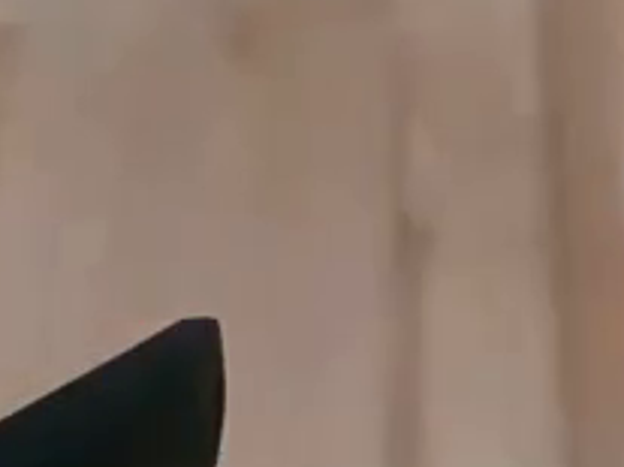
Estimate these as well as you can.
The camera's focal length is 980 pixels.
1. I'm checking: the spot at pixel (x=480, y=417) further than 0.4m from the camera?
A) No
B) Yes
A
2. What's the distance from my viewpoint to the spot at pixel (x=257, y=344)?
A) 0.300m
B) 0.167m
A
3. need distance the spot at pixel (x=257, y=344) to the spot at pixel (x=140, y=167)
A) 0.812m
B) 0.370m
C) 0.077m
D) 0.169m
C
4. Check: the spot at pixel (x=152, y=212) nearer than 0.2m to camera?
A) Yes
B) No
B
